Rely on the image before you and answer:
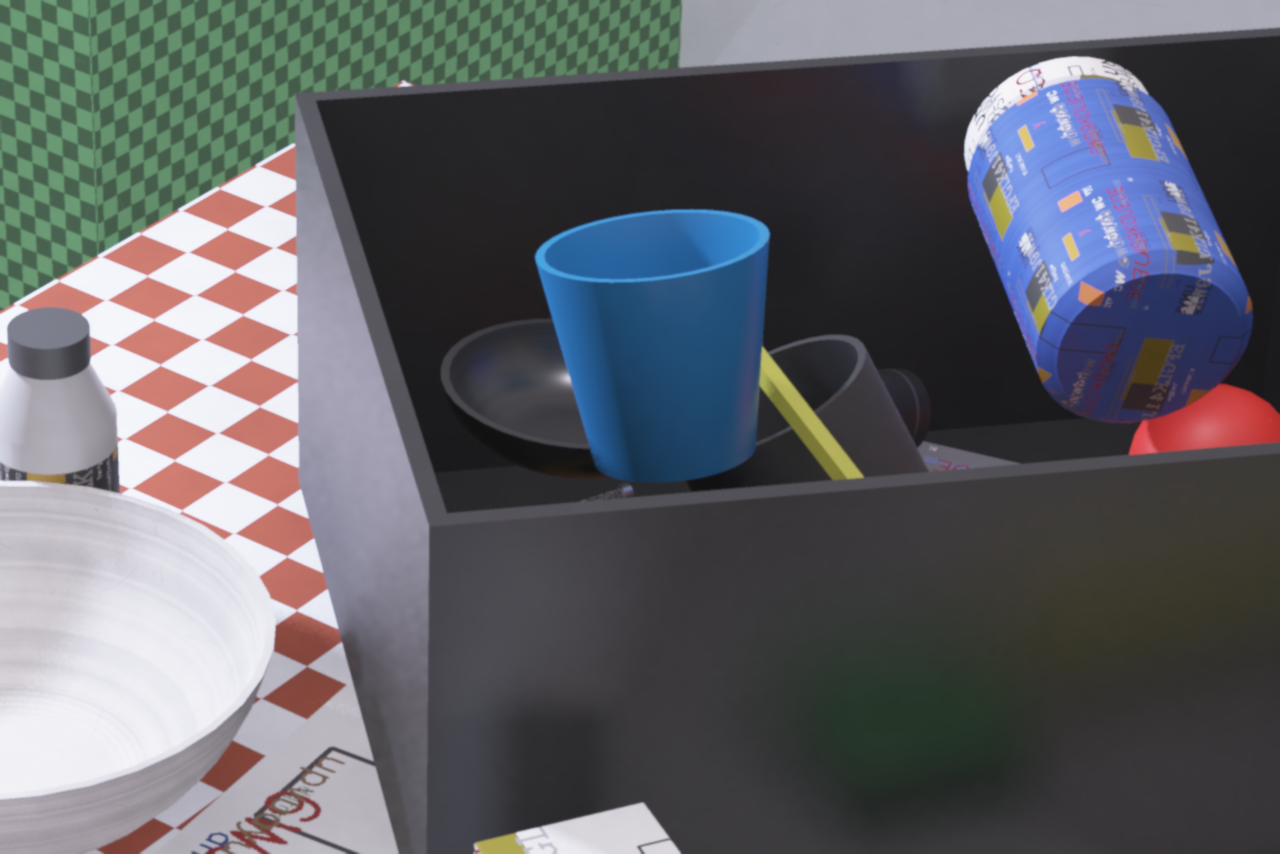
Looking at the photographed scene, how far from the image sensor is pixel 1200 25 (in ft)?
13.139

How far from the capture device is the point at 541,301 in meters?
1.690

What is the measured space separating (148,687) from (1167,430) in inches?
14.95

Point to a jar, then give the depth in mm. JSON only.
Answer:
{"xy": [1104, 242], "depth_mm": 1556}

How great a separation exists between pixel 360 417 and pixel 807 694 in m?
0.192

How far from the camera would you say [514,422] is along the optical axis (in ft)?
5.166

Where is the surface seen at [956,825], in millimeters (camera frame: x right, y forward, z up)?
(107, 1487, -135)

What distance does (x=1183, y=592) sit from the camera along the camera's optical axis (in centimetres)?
145.5

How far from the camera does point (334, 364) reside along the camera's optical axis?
62.14 inches

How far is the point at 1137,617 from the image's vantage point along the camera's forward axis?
1456mm

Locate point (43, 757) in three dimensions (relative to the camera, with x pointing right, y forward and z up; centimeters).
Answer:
(-21.0, 154.9, -11.7)

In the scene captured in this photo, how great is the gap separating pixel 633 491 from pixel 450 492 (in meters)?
0.071

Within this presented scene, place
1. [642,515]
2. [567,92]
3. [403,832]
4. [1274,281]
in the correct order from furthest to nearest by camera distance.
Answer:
[1274,281] → [567,92] → [403,832] → [642,515]

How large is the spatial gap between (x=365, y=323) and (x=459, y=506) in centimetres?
22.4

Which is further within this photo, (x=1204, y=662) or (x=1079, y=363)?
(x=1079, y=363)

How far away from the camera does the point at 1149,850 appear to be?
1.510 meters

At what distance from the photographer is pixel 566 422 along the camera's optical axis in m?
1.579

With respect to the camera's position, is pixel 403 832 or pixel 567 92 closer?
pixel 403 832
